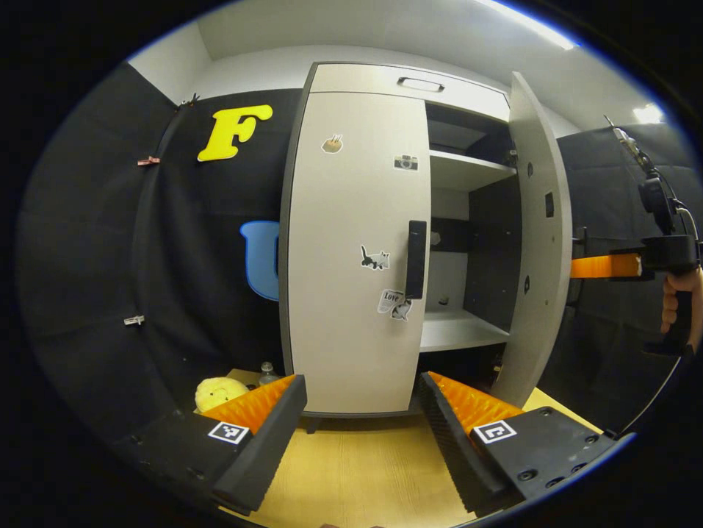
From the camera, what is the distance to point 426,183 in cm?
39.7

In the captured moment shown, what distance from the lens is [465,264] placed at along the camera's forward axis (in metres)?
0.712

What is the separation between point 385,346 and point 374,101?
57.6 cm

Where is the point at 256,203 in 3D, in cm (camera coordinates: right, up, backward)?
(-33.1, 23.8, -74.2)

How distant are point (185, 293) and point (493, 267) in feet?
3.472

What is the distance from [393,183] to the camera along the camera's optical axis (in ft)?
1.303

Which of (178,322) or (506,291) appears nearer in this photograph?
(506,291)

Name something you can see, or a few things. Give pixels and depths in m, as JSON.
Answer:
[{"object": "yellow plush toy", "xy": [218, 393], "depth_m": 0.480}, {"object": "black vertical handle", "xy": [415, 258], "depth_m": 0.375}, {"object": "small bottle", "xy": [267, 374], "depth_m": 0.564}]

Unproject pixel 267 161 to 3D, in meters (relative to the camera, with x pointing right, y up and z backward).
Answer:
(-0.306, 0.418, -0.735)

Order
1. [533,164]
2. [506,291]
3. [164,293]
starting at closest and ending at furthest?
[533,164]
[506,291]
[164,293]

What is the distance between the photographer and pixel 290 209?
0.398 m

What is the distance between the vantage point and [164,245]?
2.302 feet

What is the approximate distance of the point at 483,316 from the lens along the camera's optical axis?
23.32 inches

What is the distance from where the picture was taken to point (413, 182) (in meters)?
0.397

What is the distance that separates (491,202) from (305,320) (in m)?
0.580

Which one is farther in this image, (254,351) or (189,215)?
(254,351)

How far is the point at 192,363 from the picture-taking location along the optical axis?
778 mm

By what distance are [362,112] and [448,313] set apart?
2.182 feet
